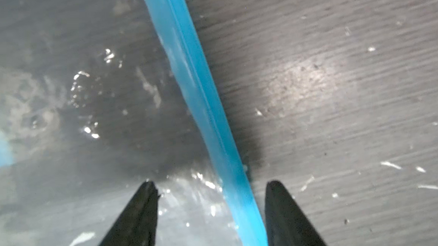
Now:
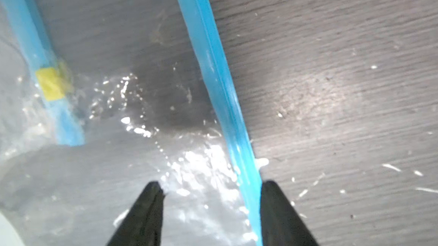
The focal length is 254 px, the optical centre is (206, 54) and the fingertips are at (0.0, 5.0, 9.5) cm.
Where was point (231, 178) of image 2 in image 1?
[216, 190]
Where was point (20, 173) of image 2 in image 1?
out of view
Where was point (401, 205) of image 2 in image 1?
[400, 205]
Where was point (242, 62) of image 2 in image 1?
[209, 50]
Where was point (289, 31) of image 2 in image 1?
[266, 9]
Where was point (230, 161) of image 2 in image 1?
[213, 170]
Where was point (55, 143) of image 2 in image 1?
out of view
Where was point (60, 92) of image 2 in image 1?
out of view
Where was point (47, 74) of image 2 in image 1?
out of view
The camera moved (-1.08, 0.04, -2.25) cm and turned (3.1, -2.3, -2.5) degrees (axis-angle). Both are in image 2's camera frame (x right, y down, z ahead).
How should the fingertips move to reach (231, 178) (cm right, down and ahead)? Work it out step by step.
Same point in image 1: (216, 190)
Lens distortion: small
With the camera's turn undone = (216, 190) rotated by (-3.1, 2.3, 2.5) degrees = (220, 209)
Disparity in y = 209 - 178 = 31 px
Pixels from centre = 209 - 54 = 155 px
Depth = (focal length · move down - pixels from centre · move ahead) / disparity = (254 · 0.04 - 155 · (-2.25)) / 31 = (10.16 - (-348.75)) / 31 = 358.91 / 31 = 11.6 cm
Right of the camera ≈ 1.2 cm
Down from the camera ≈ 5.3 cm
Offset = (right, down, depth) - fingertips = (1.2, 5.3, 11.6) - (0.0, 5.0, 9.5) = (1.2, 0.3, 2.1) cm
Is that point where the fingertips would close? no
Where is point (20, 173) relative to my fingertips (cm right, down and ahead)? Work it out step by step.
Same point in image 1: out of view, so can't triangulate
Estimated depth ≈ 12.2 cm
Right of the camera ≈ -9.0 cm
Down from the camera ≈ 5.4 cm
Offset = (right, down, depth) - fingertips = (-9.0, 5.4, 12.2) - (0.0, 5.0, 9.5) = (-9.0, 0.4, 2.7) cm
Is that point where the fingertips would close? no
